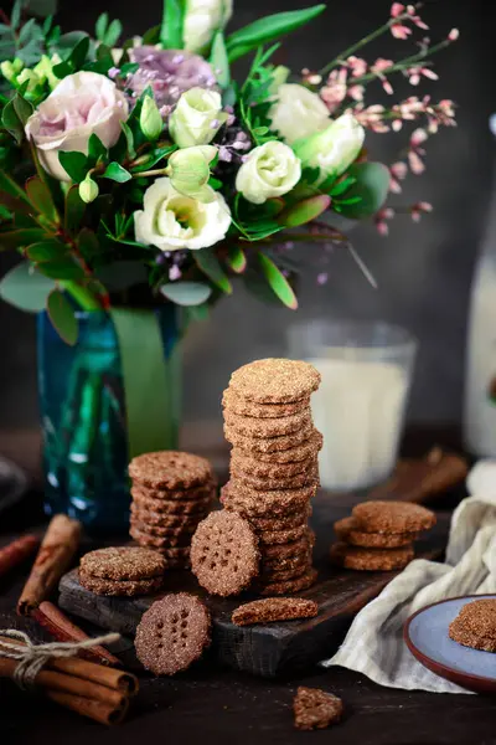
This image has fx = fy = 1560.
Along the camera's viewing axis, the cinnamon stick at pixel (50,561) is 95 centimeters out.
The round oatmeal cookie at pixel (265,501) has a depth from the camera of 85 centimeters.
The glass of milk has a depth from the camera of 112 centimeters.
